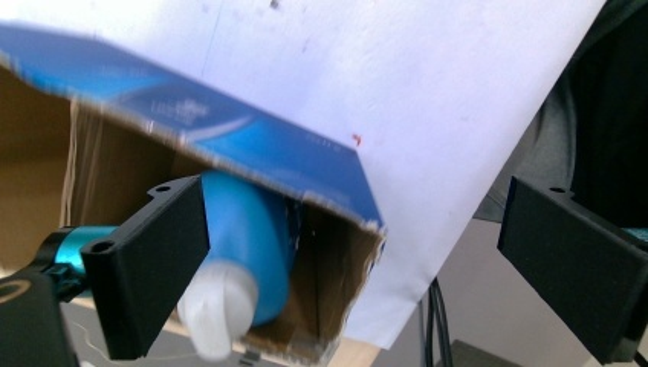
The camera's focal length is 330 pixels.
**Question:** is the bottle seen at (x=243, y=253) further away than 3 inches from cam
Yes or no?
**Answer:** Yes

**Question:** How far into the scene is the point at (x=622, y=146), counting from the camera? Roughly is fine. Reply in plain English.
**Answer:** The point at (x=622, y=146) sits about 15 inches away.

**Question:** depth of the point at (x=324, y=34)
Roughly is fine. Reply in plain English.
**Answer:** Close to 11 inches.

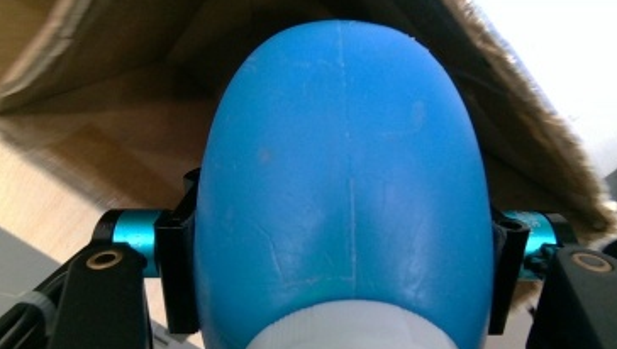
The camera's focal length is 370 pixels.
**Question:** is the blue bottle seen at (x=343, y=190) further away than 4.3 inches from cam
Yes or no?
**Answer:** No

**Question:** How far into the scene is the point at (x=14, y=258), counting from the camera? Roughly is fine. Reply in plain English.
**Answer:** The point at (x=14, y=258) sits about 42 inches away.

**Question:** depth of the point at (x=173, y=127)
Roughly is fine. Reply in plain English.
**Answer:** Close to 6 inches.

